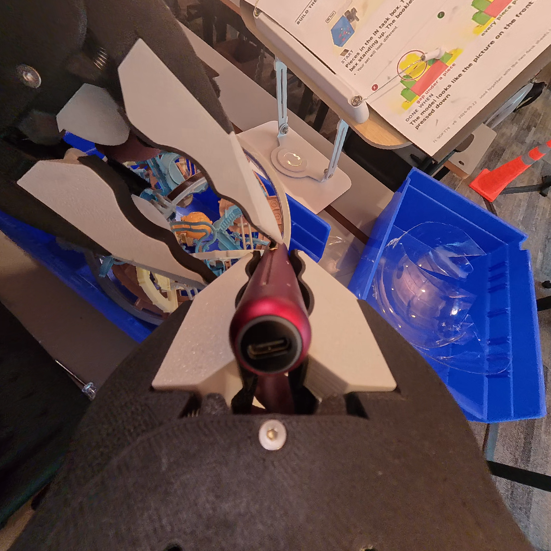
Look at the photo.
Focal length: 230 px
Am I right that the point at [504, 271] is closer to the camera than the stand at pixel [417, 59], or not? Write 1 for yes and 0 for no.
0
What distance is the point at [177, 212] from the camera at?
Approx. 12.0 inches
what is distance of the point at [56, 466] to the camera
Approx. 7.6 inches
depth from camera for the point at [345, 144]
Approx. 54.9 inches
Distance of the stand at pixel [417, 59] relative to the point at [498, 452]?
Approx. 78.4 inches
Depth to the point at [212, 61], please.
Approx. 21.8 inches
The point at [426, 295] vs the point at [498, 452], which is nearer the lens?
The point at [426, 295]
